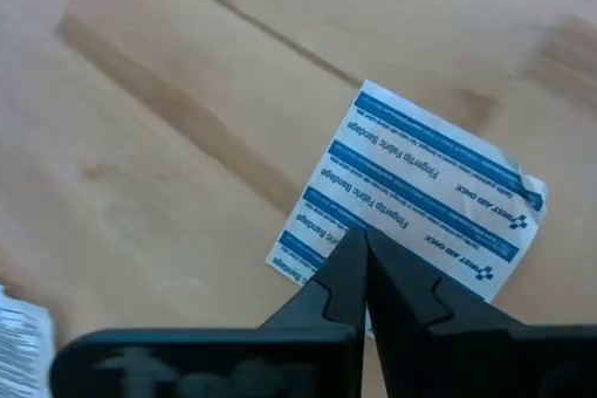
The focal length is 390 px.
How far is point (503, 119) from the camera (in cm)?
8.5
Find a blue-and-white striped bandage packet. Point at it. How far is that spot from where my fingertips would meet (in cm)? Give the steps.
Where the fingertips would meet: pixel (375, 252), depth ≈ 10.9 cm
Blue-and-white striped bandage packet: pixel (416, 205), depth ≈ 9.2 cm
Forward = object depth - fingertip depth = 9.2 - 10.9 = -1.7 cm
Right of the fingertips ≈ 0.8 cm
Down from the fingertips ≈ -1.4 cm
Total distance = sqrt(forward^2 + right^2 + down^2) = sqrt((-1.7)^2 + 0.8^2 + (-1.4)^2) = 2.3 cm
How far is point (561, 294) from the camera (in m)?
0.083
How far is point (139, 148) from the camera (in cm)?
11.2
